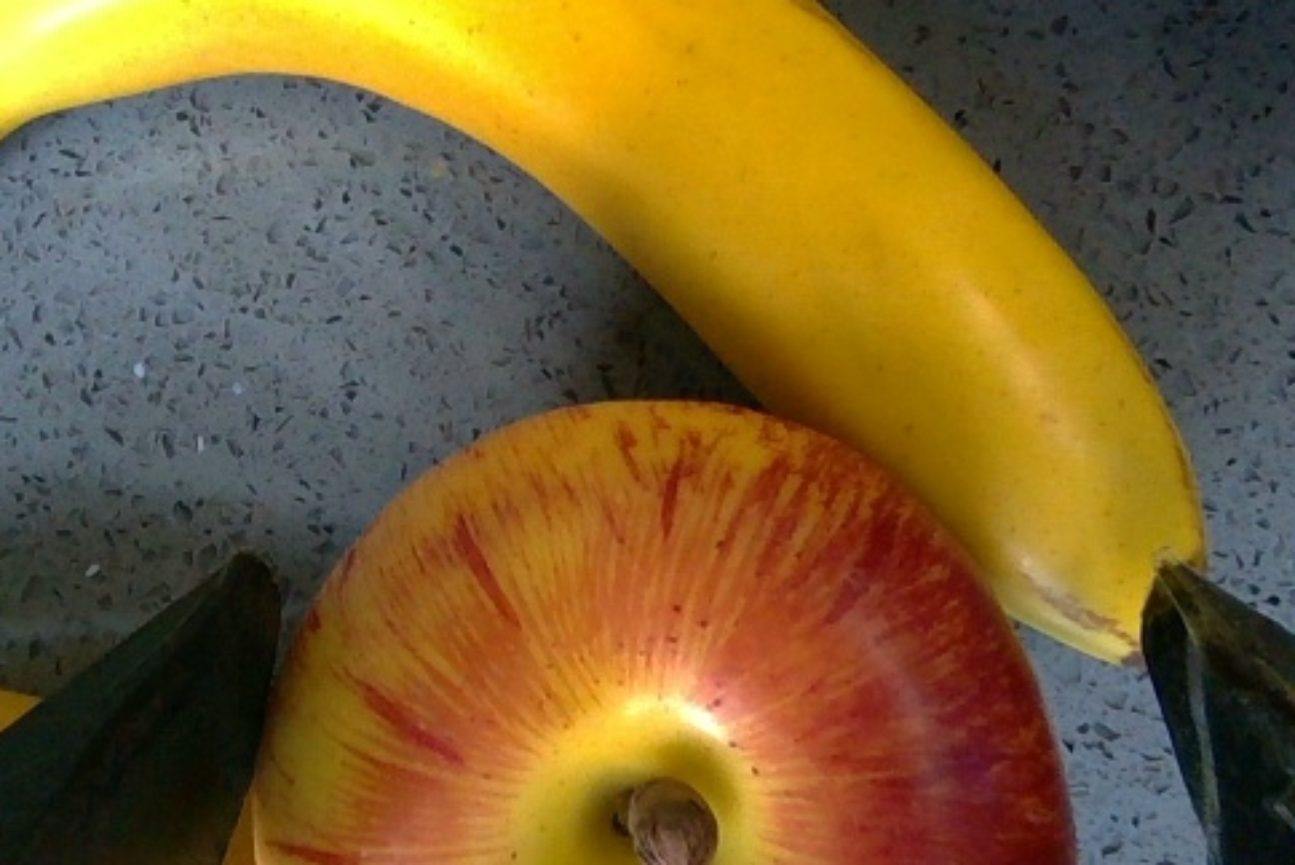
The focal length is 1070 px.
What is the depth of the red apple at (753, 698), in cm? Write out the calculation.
Physical span ~ 6.4 cm
Opposite edges: (274, 698), (1039, 698)
Apparent span = 1039 - 274 = 765 px
Depth = focal length * physical span / apparent span = 1070 * 6.4 / 765 = 9.0 cm
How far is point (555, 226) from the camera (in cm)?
16.1
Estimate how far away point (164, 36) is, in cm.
14.5
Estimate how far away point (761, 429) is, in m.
0.098
